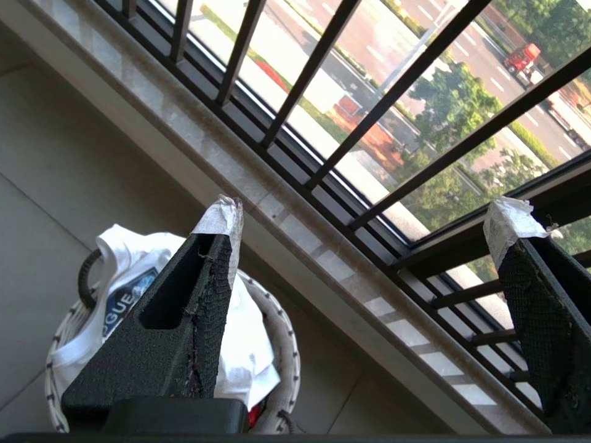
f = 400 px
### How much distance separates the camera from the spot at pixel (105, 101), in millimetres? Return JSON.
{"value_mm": 780}

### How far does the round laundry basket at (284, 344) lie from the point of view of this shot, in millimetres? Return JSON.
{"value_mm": 637}

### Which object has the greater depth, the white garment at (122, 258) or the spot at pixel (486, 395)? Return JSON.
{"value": "spot at pixel (486, 395)"}

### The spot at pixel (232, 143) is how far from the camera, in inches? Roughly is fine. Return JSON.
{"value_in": 29}

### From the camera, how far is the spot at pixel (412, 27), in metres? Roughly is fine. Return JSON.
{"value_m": 0.46}

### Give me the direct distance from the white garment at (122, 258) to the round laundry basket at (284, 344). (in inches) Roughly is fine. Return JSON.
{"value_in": 11}

